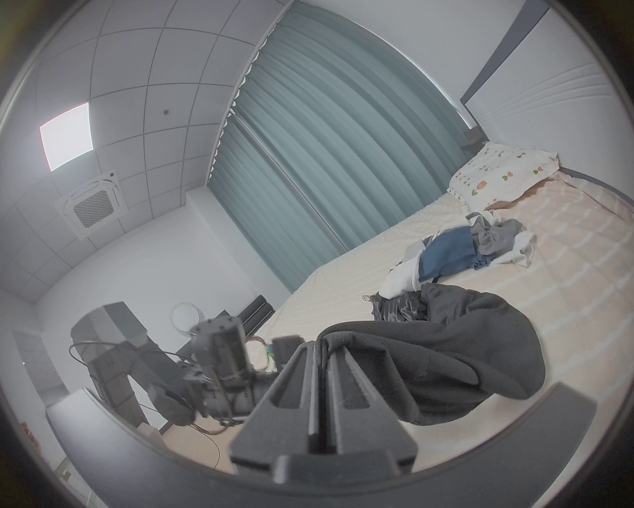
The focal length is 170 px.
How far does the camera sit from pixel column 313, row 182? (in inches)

72.9in

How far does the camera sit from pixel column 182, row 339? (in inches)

84.0in

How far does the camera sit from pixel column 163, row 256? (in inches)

93.9in

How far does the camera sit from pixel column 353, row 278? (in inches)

38.6in

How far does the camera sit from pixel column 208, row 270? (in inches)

110.4in

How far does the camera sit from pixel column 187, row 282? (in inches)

98.8in

